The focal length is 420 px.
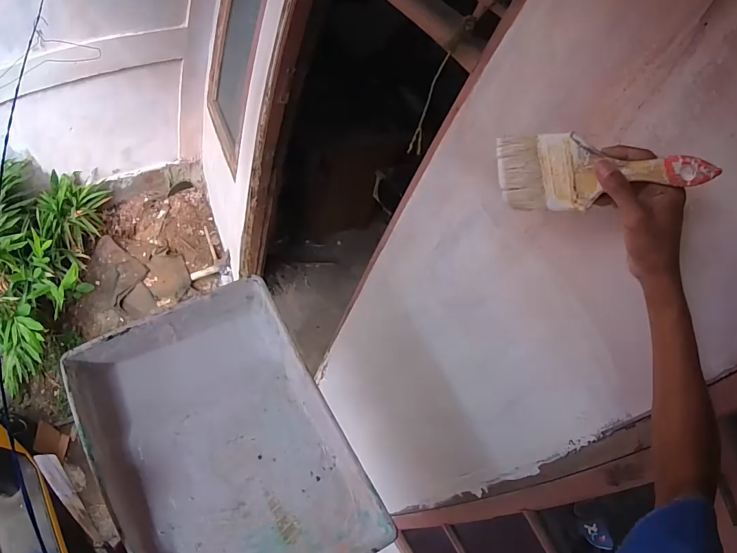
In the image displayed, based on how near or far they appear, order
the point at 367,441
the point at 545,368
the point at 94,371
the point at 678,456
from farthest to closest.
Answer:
the point at 367,441 > the point at 545,368 > the point at 94,371 > the point at 678,456

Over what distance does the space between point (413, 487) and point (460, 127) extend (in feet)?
2.917

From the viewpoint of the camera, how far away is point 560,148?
33.1 centimetres

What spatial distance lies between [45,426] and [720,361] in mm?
2487

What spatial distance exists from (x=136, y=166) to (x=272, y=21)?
149.6 cm

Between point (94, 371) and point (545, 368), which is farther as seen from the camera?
point (545, 368)

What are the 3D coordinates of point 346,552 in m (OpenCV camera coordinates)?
(-0.029, 0.293, 0.381)

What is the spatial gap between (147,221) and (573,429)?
8.073 feet

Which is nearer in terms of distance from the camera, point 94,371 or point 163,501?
point 163,501

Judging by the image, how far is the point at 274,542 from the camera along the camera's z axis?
385 mm

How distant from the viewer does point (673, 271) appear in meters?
0.285

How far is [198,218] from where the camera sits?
241.8 centimetres

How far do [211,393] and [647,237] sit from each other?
0.485 metres

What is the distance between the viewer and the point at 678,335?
0.928 feet

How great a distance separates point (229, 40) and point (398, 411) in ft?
5.652

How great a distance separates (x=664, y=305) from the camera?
0.289 m

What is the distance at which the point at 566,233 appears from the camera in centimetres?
49.5

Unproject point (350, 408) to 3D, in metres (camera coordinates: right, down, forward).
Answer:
(-0.059, 0.396, 1.234)

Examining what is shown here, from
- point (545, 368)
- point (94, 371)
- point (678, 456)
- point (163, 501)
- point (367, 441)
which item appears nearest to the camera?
point (678, 456)

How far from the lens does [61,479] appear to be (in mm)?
277

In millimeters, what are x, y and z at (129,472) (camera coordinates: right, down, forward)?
(-277, 212, 384)

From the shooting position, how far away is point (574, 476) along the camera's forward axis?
56.1 centimetres
